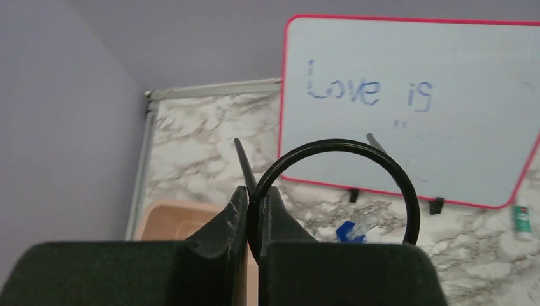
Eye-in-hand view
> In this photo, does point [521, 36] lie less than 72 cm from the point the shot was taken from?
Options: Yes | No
Yes
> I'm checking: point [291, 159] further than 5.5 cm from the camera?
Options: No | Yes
Yes
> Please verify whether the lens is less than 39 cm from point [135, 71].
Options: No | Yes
No
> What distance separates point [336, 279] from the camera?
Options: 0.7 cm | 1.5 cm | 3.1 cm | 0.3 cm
3.1 cm
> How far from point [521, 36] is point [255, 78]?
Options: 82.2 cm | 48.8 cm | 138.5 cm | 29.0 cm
48.8 cm
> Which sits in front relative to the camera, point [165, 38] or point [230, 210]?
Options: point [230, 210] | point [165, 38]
point [230, 210]
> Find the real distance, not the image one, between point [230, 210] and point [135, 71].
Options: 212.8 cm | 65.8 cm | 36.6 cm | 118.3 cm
65.8 cm
